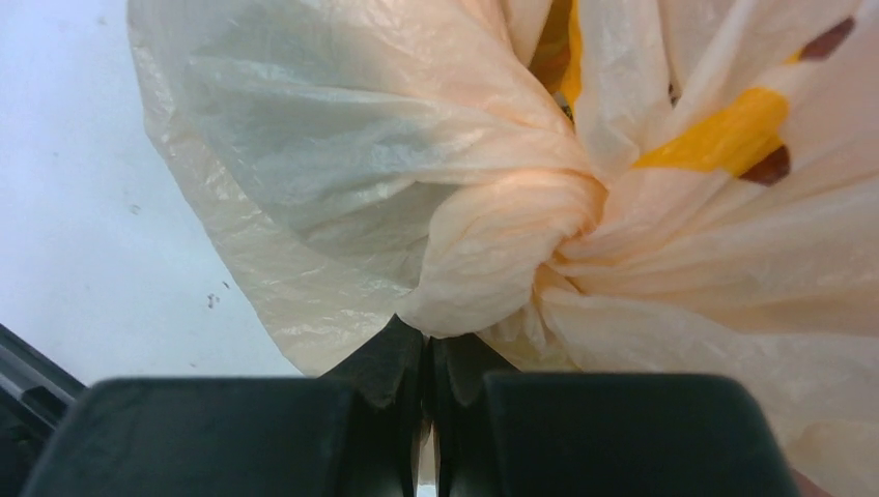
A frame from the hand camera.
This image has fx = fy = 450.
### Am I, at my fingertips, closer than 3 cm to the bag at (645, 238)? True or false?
false

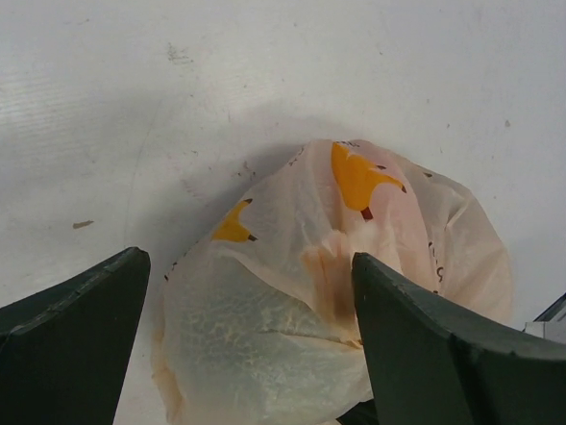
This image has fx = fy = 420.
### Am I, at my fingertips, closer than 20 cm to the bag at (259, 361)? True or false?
true

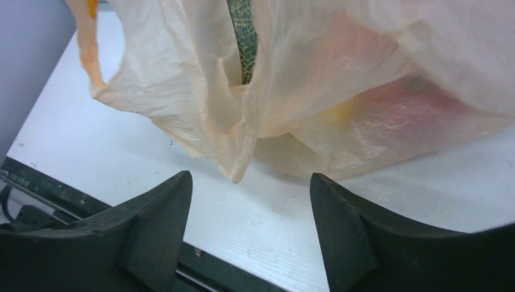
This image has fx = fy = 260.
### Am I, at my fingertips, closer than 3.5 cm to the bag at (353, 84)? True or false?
false

